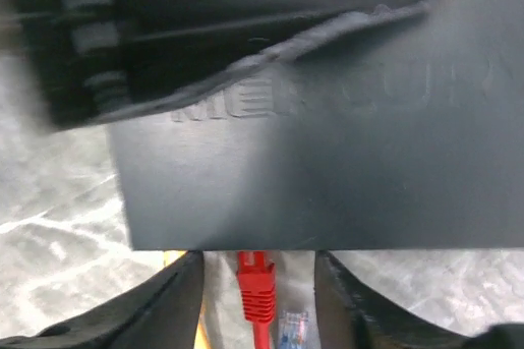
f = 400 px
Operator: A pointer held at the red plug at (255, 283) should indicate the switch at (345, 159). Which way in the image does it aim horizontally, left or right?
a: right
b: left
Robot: a
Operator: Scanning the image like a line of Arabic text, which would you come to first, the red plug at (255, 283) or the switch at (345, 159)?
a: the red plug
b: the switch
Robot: b
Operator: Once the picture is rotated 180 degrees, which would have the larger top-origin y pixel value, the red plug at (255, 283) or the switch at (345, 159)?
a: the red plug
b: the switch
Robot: b
